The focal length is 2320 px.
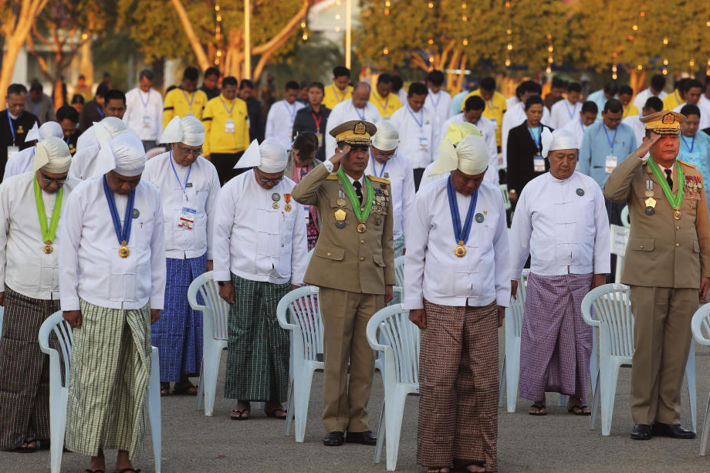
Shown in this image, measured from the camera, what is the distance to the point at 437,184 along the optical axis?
552 inches

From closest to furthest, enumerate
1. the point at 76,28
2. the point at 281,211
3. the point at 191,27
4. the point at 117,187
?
1. the point at 117,187
2. the point at 281,211
3. the point at 191,27
4. the point at 76,28

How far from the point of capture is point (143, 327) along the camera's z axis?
13.7 metres

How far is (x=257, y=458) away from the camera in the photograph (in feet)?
48.3

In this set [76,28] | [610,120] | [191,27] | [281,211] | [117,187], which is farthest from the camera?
[76,28]

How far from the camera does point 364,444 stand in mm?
15567

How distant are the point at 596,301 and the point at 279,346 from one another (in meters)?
2.39

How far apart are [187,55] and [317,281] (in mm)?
60766

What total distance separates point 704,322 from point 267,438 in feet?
10.1

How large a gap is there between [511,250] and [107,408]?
5546 millimetres

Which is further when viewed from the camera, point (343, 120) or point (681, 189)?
point (343, 120)

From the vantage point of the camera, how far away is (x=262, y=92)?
55746 millimetres

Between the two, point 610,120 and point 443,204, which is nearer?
point 443,204

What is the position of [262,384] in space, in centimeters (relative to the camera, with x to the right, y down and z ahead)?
(-69, 110, 1713)

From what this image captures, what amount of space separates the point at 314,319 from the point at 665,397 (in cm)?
253

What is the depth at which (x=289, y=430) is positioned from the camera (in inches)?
636

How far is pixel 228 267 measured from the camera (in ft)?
56.5

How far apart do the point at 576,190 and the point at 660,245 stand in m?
1.72

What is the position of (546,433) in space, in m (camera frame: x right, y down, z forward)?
(1.34, 1.38, 16.24)

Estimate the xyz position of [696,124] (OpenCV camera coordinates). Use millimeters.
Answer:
(3752, -1229, 25455)

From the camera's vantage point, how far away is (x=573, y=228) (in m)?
17.3

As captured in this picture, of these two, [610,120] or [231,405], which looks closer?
[231,405]

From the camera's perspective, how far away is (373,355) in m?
15.6
